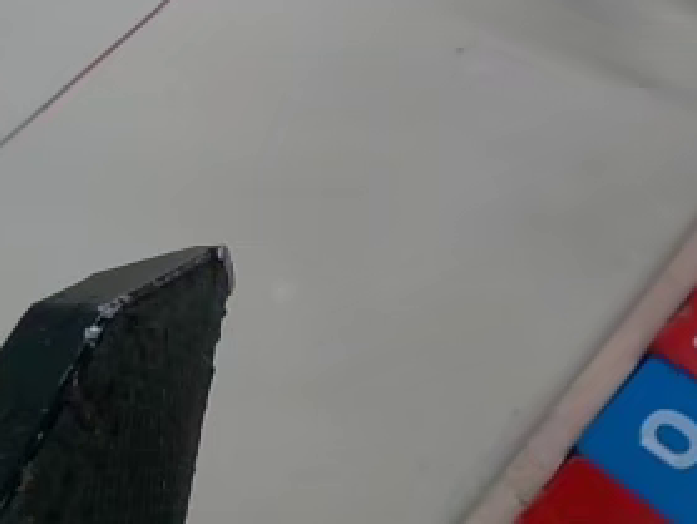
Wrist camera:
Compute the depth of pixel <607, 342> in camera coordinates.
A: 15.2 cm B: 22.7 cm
B
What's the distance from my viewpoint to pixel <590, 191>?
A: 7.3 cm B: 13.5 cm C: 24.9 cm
C
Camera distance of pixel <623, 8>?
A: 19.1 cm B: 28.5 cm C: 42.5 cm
B
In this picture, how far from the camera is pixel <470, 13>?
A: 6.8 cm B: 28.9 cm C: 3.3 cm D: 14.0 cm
B
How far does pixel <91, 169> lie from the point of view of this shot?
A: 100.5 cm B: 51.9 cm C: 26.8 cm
C
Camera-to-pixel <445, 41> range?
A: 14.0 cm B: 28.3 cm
B
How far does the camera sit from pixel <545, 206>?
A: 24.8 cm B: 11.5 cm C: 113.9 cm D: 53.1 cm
A
